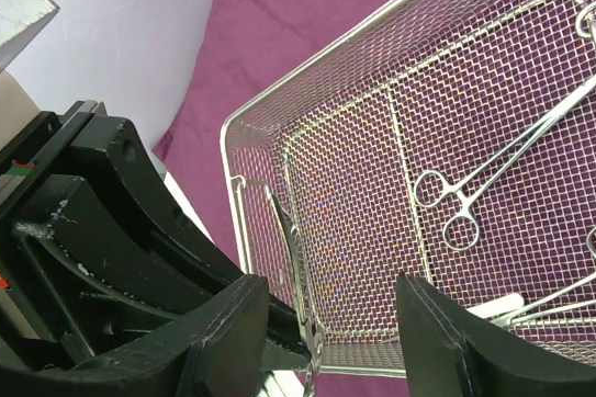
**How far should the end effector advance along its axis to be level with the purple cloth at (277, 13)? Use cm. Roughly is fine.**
39 cm

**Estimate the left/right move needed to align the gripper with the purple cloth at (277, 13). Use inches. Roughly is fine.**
left 2 in

